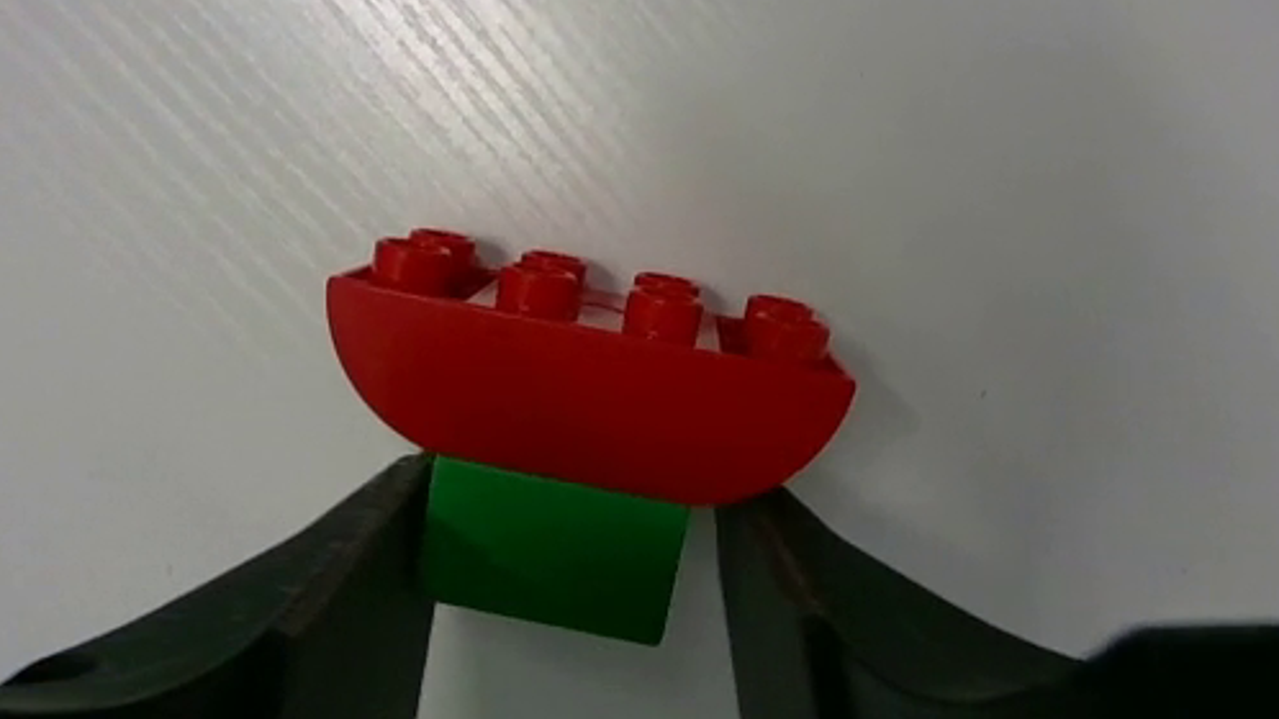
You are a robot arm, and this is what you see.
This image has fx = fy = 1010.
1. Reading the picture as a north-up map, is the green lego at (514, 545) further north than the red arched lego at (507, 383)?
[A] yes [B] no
[B] no
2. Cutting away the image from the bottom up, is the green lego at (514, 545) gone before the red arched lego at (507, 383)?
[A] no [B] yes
[B] yes
